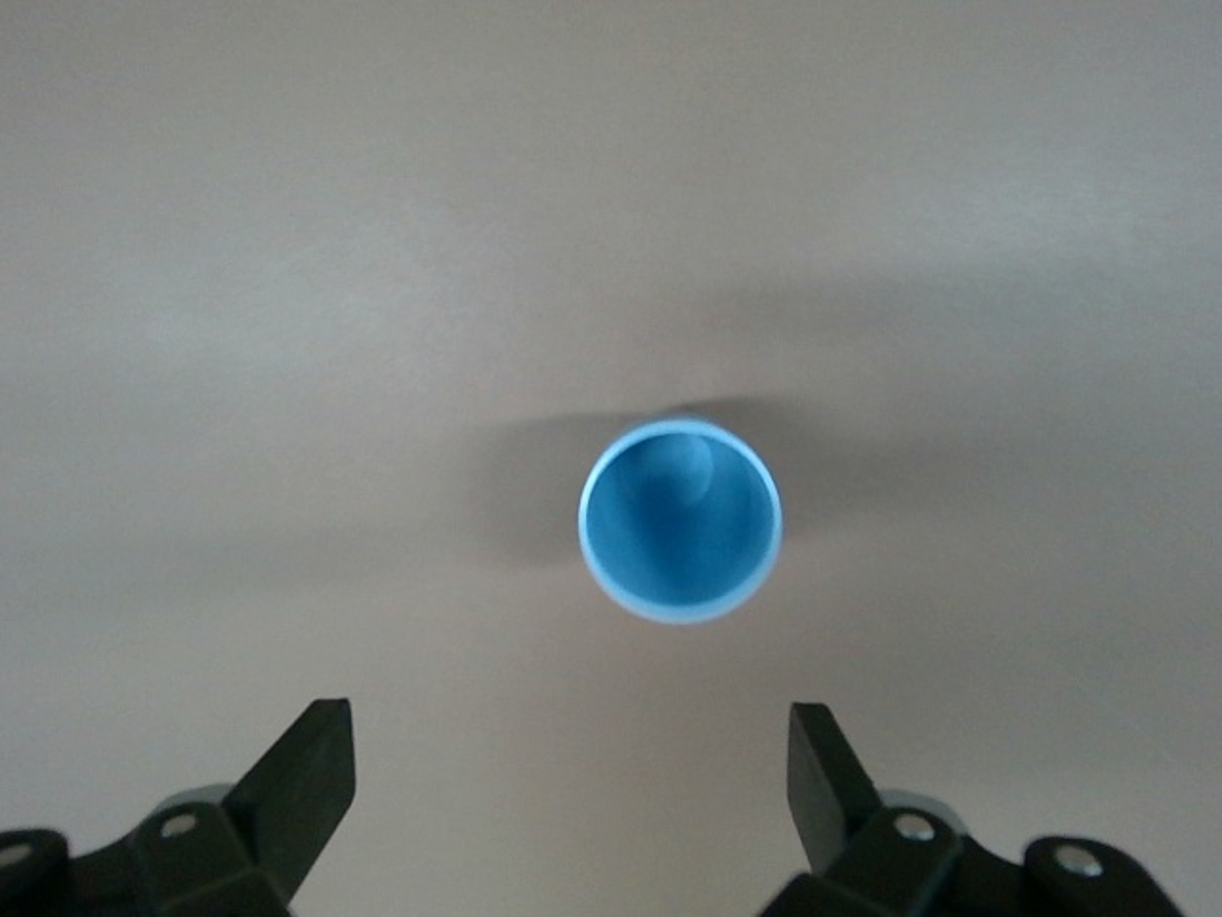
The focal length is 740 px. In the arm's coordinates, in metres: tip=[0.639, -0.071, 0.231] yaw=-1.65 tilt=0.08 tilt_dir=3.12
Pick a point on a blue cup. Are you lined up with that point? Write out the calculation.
Blue cup: pixel (680, 501)
Going straight down, the gripper lands at: (594, 513)
Offset right in the image ≈ 0.045 m
Offset up in the image ≈ 0.007 m
Image right, in the arm's axes = (cos(yaw), sin(yaw)) = (cos(-1.65), sin(-1.65)) = (-0.079, -0.997)
Image up, in the arm's axes = (-sin(yaw), cos(yaw)) = (0.997, -0.079)
Move = offset right × image right + offset up × image up = 0.045 × (-0.079, -0.997) + 0.007 × (0.997, -0.079) = (0.003, -0.045) m
Goal = tip + move = (0.639, -0.071) + (0.003, -0.045) = (0.642, -0.116) m
Distance to move = √(0.003² + (-0.045)²) = 0.045 m
Lined up (within 0.02 m)? 0.045 ≥ 0.02, so no
